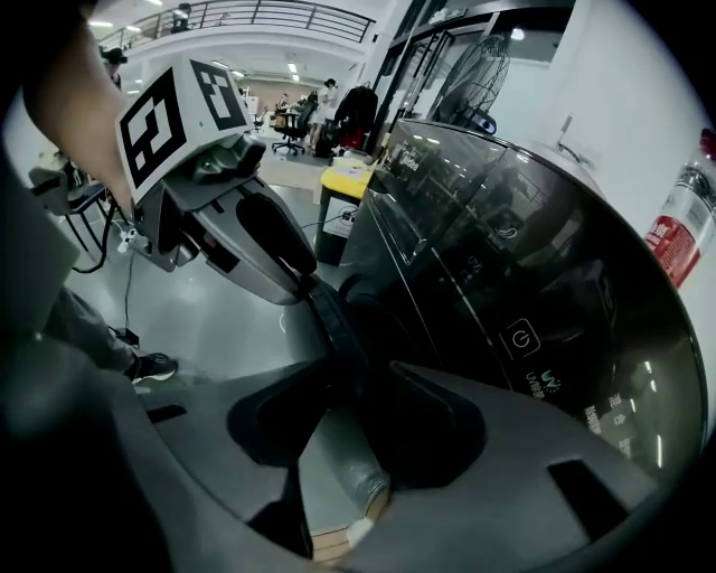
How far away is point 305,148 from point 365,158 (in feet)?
9.463

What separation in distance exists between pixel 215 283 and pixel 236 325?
0.289 meters

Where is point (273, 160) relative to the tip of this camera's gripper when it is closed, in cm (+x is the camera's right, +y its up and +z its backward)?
(-137.3, 202.8, -212.8)

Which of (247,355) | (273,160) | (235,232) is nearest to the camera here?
(235,232)

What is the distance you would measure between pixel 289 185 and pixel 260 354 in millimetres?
1856

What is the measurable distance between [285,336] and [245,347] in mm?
194

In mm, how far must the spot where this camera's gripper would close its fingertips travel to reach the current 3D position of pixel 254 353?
768

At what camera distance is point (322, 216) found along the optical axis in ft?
2.922

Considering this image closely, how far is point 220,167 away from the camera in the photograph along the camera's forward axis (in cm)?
8.7

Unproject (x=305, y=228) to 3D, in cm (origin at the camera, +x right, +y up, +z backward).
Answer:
(-43.9, 44.6, -134.3)

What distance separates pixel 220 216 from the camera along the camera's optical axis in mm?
89

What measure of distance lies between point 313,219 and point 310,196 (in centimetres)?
46.4

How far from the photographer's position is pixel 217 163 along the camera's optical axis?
85mm

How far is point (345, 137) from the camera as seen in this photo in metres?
2.292

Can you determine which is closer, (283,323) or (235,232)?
(235,232)

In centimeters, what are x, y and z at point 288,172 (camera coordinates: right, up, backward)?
(-96.6, 149.9, -199.1)

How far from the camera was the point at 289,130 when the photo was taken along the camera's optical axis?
236.0 centimetres

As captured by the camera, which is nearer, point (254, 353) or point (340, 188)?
point (254, 353)

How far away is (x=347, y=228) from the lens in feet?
3.050

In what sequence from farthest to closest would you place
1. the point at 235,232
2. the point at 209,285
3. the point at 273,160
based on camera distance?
the point at 273,160 → the point at 209,285 → the point at 235,232

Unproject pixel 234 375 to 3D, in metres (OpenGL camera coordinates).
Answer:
(-0.524, -0.391, -0.569)

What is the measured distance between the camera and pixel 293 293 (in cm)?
13.1

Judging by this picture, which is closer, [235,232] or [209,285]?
[235,232]

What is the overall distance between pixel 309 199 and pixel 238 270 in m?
1.815

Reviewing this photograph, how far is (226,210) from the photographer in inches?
3.69

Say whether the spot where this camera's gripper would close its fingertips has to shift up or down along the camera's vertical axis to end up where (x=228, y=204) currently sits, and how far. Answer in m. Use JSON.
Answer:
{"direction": "up", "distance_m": 0.109}
